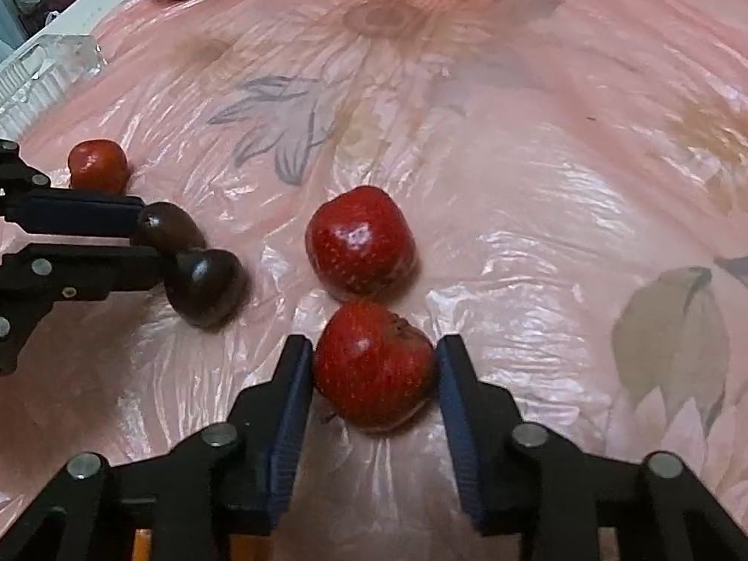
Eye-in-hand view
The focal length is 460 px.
Query: width of the red strawberry-like fruit at (376, 365), in cm? Tell me briefly.
Result: Around 3.0 cm, I'd say.
Query: Give the depth of the red strawberry-like fruit at (376, 365) relative to the camera. (Unit: cm) Tell me briefly.
Result: Close to 10.3 cm.
